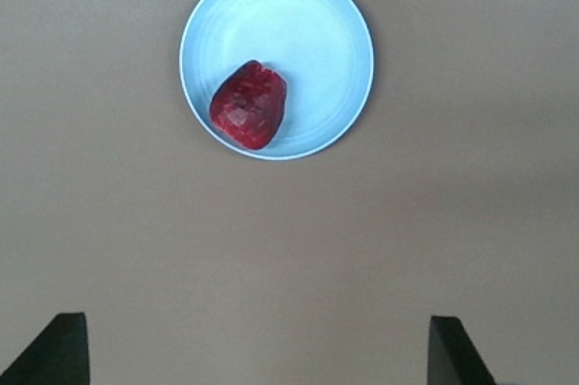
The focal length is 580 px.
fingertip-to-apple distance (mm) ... 400
